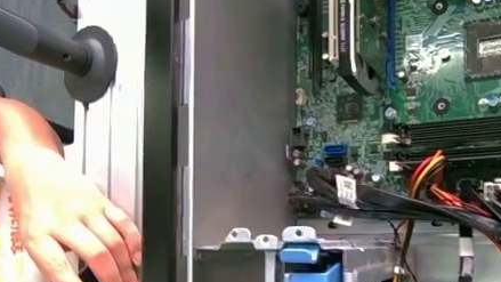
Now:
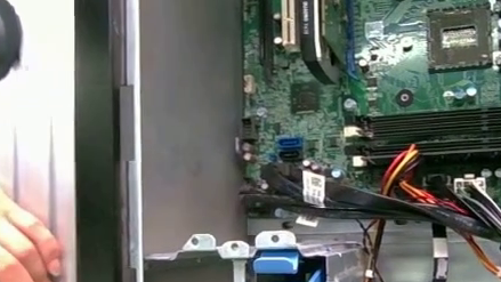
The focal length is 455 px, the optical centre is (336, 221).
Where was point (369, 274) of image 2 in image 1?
[398, 271]
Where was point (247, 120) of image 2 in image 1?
[297, 129]
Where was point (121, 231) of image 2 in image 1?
[176, 224]
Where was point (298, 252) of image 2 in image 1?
[318, 246]
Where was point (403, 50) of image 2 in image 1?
[441, 61]
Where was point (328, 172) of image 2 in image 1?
[368, 177]
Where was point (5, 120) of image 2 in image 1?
[102, 132]
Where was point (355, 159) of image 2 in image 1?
[391, 164]
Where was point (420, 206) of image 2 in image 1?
[444, 207]
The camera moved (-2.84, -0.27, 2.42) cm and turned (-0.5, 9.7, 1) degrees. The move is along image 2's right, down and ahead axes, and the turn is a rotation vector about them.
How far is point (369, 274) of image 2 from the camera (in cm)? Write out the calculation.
Match in image 1: (398, 271)
Lens distortion: small
With the camera's turn undone = (398, 271) rotated by (0.5, -9.7, -1) degrees = (321, 266)
Shift in x = 321 - 369 = -48 px
Pixels from centre = 321 - 336 = -15 px
Depth = (focal length * move right - pixels from centre * move ahead) / shift = (455 * (-2.84) - (-15) * 2.42) / (-48) = (-1292.2 - (-36.3)) / (-48) = -1255.9 / (-48) = 26.2 cm
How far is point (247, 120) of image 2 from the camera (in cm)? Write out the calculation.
Match in image 1: (297, 129)
Lens distortion: small
With the camera's turn undone = (297, 129) rotated by (0.5, -9.7, -1) degrees = (216, 123)
Shift in x = 216 - 247 = -31 px
Pixels from centre = 216 - 336 = -120 px
Depth = (focal length * move right - pixels from centre * move ahead) / shift = (455 * (-2.84) - (-120) * 2.42) / (-31) = (-1292.2 - (-290.4)) / (-31) = -1001.8 / (-31) = 32.3 cm
